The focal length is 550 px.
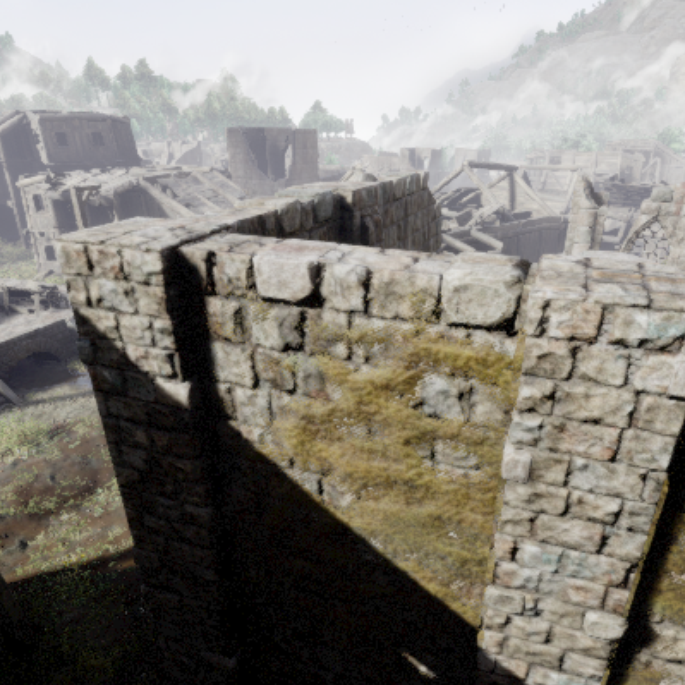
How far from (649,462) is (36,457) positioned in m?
17.1

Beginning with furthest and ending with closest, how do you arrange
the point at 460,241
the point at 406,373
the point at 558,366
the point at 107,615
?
the point at 460,241
the point at 107,615
the point at 406,373
the point at 558,366

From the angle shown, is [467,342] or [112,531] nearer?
[467,342]

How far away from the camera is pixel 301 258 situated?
5196 mm

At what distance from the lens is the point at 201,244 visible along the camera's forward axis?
229 inches

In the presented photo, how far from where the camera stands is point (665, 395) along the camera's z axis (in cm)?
401

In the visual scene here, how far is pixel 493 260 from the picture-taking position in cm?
499

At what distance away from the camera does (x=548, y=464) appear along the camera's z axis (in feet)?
14.9

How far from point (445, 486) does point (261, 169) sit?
56.2m

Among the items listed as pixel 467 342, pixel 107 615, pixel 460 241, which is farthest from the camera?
pixel 460 241

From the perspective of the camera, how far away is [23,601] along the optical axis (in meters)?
11.6

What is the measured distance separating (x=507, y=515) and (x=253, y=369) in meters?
2.96

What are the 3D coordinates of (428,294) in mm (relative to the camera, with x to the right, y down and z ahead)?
(760, -401, 4837)

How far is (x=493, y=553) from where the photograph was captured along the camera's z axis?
5.08 meters

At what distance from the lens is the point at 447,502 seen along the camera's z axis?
17.8 feet

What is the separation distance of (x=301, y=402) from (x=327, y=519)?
1480mm

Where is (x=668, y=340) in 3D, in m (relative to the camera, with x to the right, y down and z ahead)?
(2.39, -0.01, 3.88)

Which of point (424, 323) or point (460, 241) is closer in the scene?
point (424, 323)

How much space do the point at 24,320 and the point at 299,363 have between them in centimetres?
2210

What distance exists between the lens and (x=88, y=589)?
38.6 ft

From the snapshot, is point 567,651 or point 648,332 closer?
point 648,332

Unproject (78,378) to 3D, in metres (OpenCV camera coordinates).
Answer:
(-10.09, 1.51, 22.01)

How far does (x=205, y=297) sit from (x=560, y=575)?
14.6 feet
